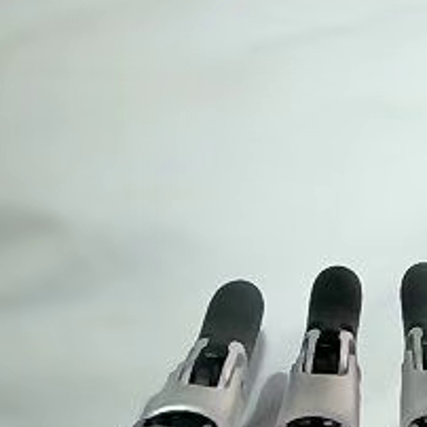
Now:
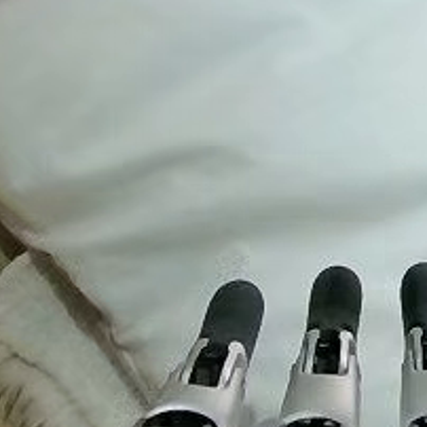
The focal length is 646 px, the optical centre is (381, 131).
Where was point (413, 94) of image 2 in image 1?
[53, 98]
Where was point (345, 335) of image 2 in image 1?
on the gripper
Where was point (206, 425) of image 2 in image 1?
on the gripper
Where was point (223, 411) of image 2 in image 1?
on the gripper
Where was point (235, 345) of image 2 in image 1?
on the gripper
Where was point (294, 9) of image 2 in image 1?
out of view
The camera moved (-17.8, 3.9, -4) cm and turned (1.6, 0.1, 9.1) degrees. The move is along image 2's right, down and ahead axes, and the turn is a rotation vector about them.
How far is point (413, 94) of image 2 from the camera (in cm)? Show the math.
Match in image 1: (53, 98)
Lens distortion: small
Without the rotation = (53, 98) rotated by (-1.6, -0.1, -9.1) degrees = (52, 168)
Disparity in x = 52 - 413 = -361 px
Pixels from centre = 52 - 381 = -329 px
Depth = (focal length * move right - pixels from centre * move ahead) / disparity = (646 * (-17.8) - (-329) * (-4)) / (-361) = (-11498.8 - 1316) / (-361) = -12814.8 / (-361) = 35.5 cm
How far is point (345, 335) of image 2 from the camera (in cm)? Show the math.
Match in image 1: it moves with the camera, so can't triangulate
Depth ≈ 12.4 cm
